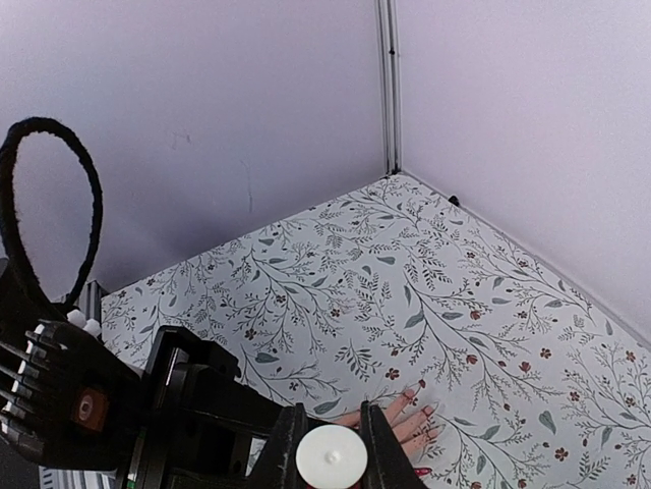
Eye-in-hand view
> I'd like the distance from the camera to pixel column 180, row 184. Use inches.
24.2in.
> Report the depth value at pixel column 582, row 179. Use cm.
40.9cm.
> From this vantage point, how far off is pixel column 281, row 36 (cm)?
55.4cm.
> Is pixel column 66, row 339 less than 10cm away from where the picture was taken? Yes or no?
Yes.
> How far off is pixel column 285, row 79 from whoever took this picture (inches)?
23.8in.
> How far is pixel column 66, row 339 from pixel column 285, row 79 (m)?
0.636m.
